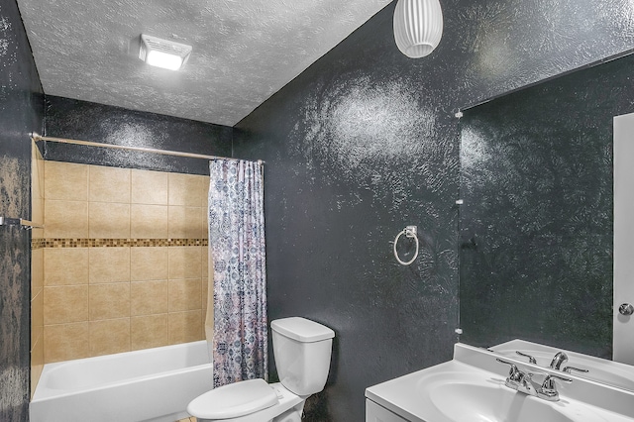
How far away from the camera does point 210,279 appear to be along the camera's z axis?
2.92m

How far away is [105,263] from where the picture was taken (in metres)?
3.16

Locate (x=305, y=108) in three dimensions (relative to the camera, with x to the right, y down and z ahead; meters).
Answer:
(-0.08, -0.68, 2.48)

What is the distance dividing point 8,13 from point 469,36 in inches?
75.9

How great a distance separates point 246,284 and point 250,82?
1498mm

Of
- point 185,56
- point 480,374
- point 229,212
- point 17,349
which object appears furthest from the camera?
point 229,212

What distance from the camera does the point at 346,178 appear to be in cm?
209

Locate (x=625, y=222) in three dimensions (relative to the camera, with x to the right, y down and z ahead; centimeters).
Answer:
(82, 3, 99)

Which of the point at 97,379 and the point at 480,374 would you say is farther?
the point at 97,379

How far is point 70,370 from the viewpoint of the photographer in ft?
9.50

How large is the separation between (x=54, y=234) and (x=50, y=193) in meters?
0.32

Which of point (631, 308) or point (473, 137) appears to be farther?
point (473, 137)

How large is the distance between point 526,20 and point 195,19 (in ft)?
4.98

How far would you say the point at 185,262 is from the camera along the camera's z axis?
3.51 metres

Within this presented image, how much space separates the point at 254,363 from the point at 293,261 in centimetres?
86

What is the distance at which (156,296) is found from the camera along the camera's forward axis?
3.35 m

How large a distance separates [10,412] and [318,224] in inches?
69.3

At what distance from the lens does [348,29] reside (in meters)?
2.03

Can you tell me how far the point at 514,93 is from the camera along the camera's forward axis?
49.9 inches

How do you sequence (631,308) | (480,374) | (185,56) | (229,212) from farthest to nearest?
(229,212) → (185,56) → (480,374) → (631,308)

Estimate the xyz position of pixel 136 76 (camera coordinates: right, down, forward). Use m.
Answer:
(-1.27, -0.94, 2.62)

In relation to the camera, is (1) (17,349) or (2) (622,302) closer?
(2) (622,302)

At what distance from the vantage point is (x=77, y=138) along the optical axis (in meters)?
3.10
